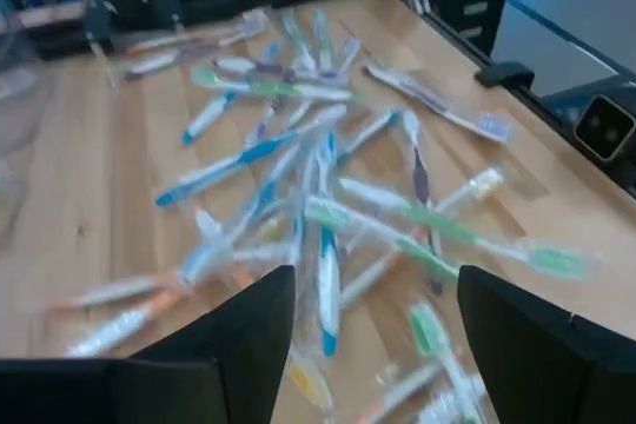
I need the distance between the fingertips and the brushes located at [322, 224]. Answer: 15.2 centimeters
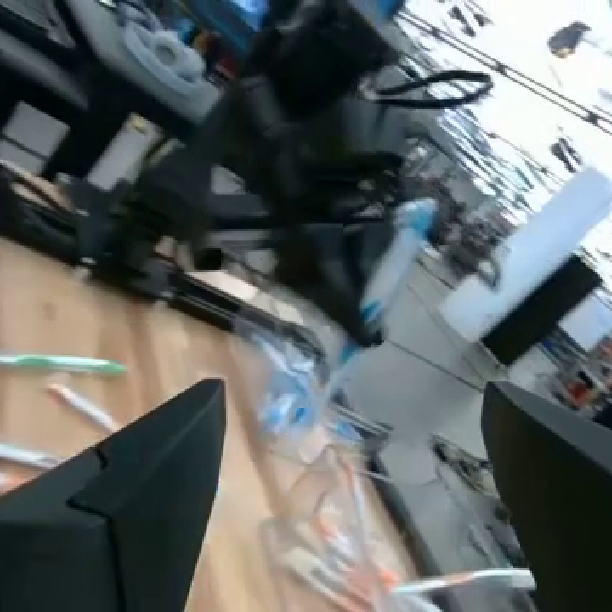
I need the distance between the fingertips and the brush located at [381, 272]. Answer: 24.8 centimeters
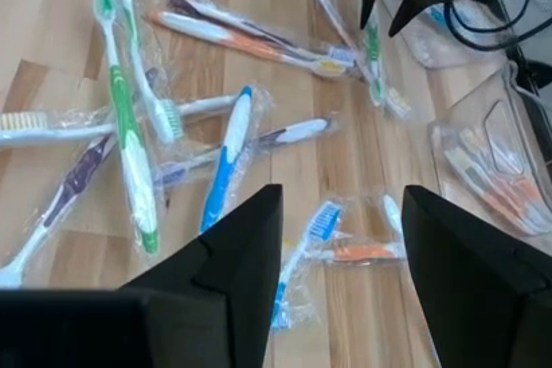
I need the distance between the fingertips and the green toothbrush located at [372, 66]. Answer: 35.7 centimeters
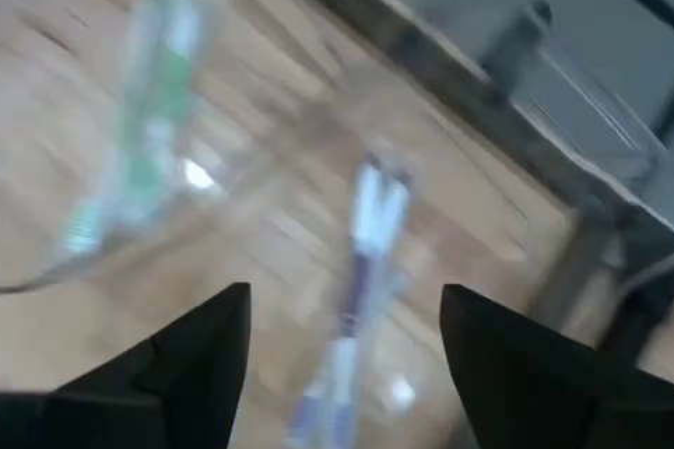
I need the distance between the fingertips and the purple toothbrush located at [361, 279]. Answer: 19.1 centimeters
